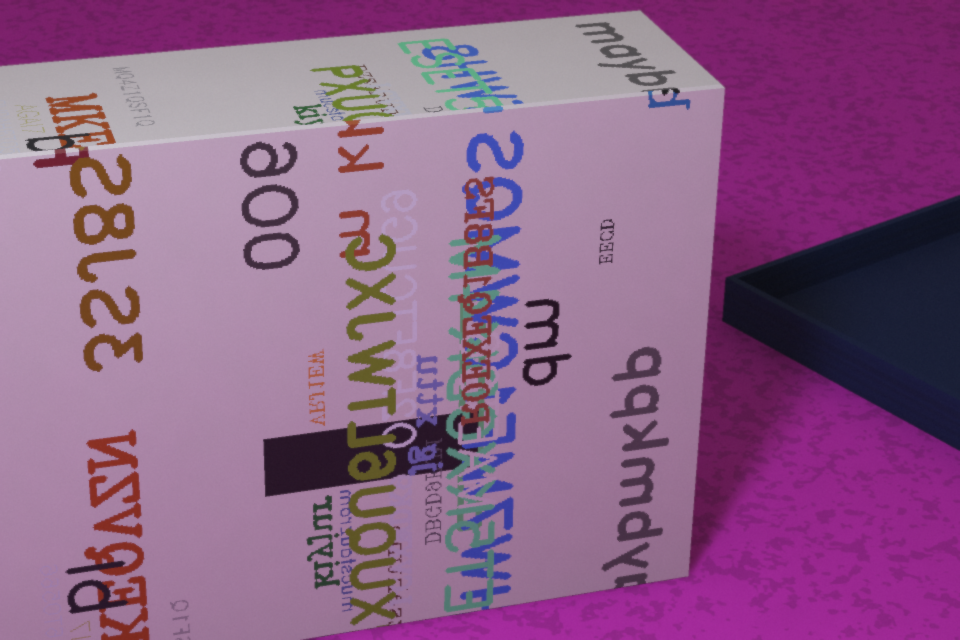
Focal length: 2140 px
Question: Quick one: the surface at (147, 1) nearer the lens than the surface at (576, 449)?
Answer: No.

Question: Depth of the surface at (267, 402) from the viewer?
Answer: 56.0 centimeters.

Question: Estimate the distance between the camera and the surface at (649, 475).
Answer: 60.8 centimeters.

